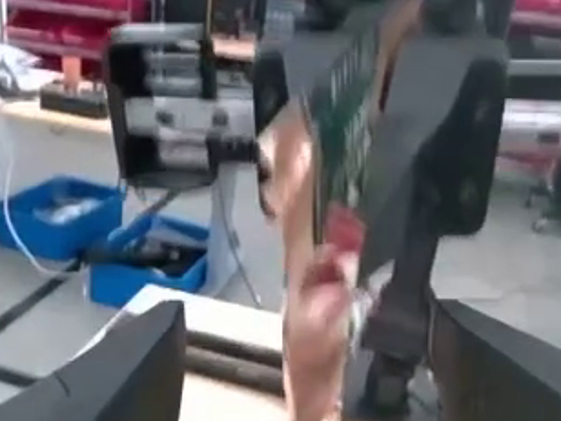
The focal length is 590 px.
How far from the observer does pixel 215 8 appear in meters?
4.80

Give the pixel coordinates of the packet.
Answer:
(319, 248)

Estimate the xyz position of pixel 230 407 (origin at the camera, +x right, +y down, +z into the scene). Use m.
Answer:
(-0.062, 0.241, 0.713)

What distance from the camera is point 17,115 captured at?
2145mm

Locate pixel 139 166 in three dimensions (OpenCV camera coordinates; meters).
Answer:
(-0.052, -0.016, 0.217)

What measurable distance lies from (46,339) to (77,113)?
855mm

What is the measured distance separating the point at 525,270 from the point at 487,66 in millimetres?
3379

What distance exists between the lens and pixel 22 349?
210.6cm

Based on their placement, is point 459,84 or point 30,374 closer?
point 459,84

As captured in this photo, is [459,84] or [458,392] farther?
[459,84]

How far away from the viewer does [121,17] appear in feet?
15.27

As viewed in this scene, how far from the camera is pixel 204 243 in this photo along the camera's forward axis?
2655 millimetres

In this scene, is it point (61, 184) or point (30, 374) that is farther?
point (61, 184)

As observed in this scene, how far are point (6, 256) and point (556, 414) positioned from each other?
2.99 m

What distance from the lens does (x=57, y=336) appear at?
7.237ft

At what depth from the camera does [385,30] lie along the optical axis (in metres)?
0.18

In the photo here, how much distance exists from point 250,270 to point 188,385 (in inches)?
83.01

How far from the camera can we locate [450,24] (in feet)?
0.63
